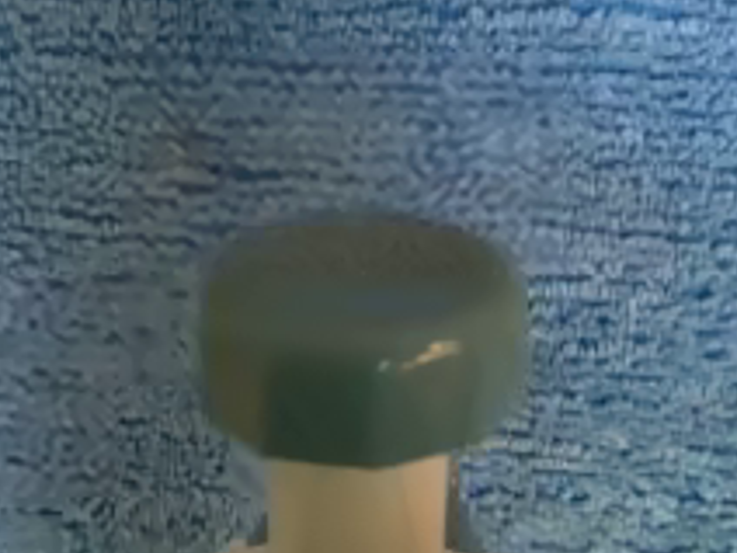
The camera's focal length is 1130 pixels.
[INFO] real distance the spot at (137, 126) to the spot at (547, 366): 6.5 cm
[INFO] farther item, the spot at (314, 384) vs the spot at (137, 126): The spot at (137, 126)
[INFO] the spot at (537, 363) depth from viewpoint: 15.8 cm
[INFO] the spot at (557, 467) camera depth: 16.2 cm
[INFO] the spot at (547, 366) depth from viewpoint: 15.8 cm
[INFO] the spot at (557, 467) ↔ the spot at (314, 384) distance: 10.1 cm
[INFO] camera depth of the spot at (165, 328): 15.8 cm
